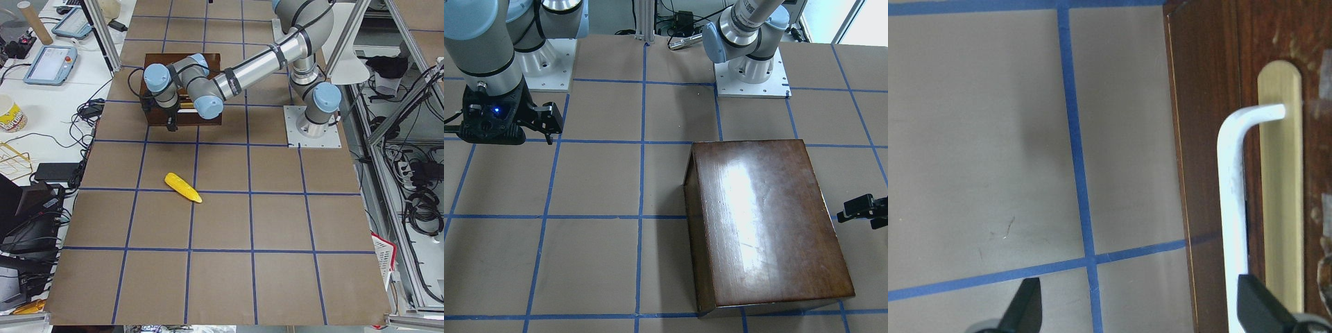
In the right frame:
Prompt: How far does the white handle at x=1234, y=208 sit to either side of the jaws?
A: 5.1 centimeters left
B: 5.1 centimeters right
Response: B

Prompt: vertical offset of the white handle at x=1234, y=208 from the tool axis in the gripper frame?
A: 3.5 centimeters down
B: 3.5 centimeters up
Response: B

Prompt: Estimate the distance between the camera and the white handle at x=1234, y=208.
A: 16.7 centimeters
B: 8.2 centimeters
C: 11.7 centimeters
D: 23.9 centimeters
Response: A

